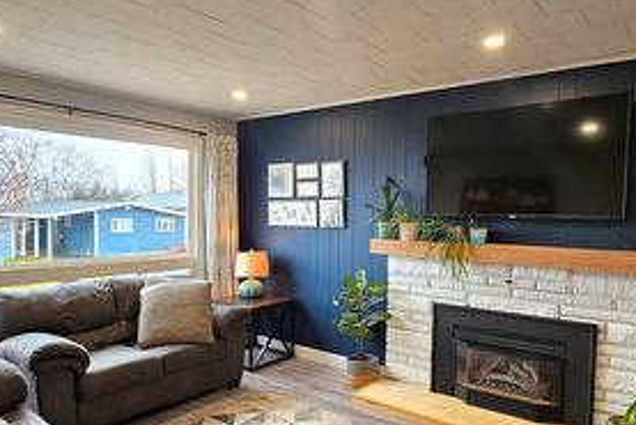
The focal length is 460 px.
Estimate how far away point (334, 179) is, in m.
4.26
